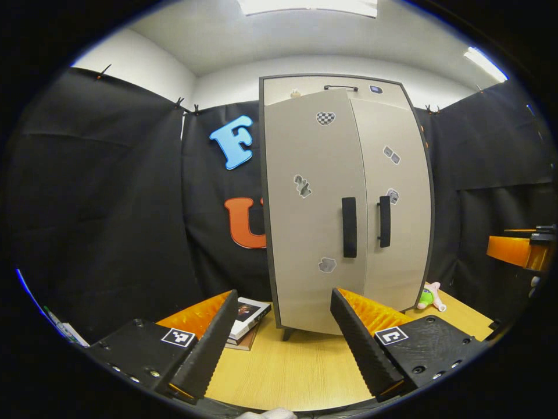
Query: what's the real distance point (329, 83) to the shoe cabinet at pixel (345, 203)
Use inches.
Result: 17.3
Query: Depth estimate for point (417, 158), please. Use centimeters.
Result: 39.5
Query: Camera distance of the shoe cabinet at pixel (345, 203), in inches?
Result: 14.8
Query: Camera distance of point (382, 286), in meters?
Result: 0.428
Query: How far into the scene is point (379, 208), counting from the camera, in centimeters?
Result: 39.0
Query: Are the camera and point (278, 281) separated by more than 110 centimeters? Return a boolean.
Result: false
